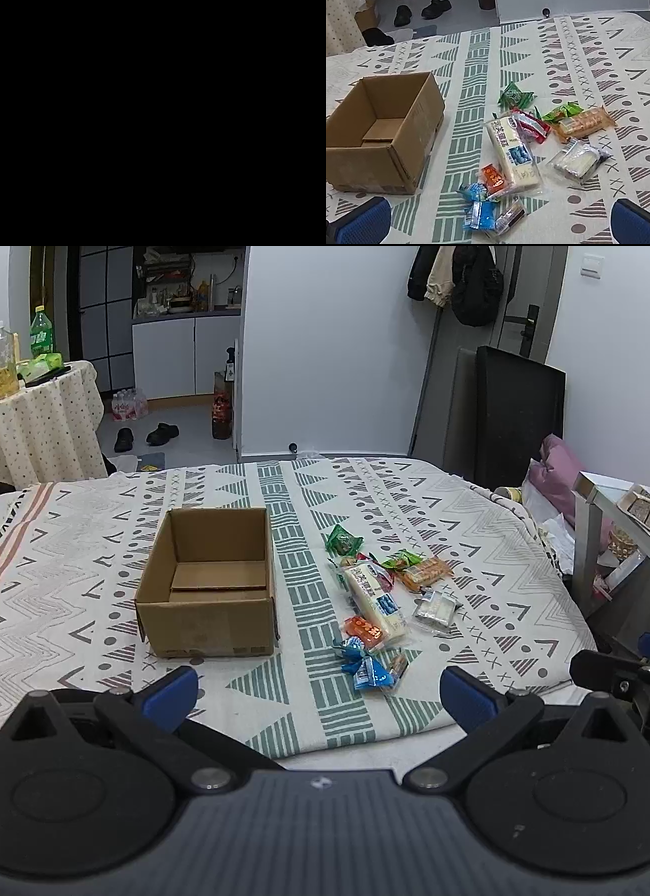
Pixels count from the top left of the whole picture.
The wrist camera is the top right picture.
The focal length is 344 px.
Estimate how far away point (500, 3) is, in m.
1.818
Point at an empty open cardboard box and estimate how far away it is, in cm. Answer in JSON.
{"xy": [380, 134], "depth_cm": 61.6}
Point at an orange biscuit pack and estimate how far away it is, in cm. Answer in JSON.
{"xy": [584, 123], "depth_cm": 53.1}
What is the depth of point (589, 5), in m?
1.805
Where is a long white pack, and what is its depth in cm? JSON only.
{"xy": [513, 150], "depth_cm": 48.6}
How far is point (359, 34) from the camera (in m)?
1.233
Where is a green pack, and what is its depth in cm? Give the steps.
Pixel: (515, 95)
Edges: (500, 93), (528, 107)
Apparent size = √((528 - 500)² + (107 - 93)²) = 31 px
Actual size ≈ 5.8 cm
Depth = focal length × actual size / apparent size = 344 × 5.8 / 31 = 64.4 cm
